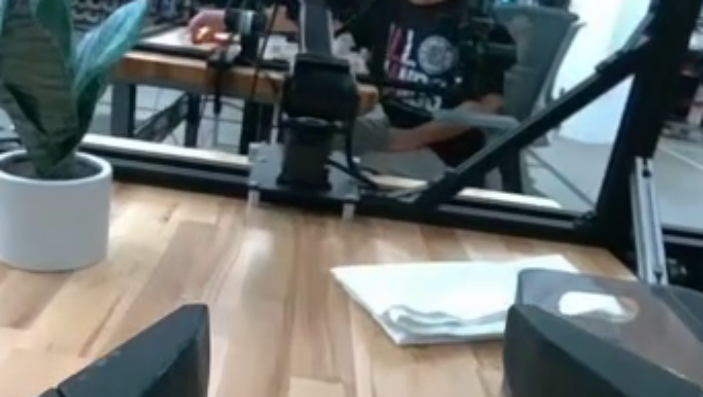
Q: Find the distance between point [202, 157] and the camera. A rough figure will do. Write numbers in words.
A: Eighty-three centimetres
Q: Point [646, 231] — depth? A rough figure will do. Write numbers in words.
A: Seventy-three centimetres
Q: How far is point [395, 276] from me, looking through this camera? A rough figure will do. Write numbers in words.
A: Fifty-nine centimetres
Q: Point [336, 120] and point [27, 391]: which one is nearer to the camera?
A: Point [27, 391]
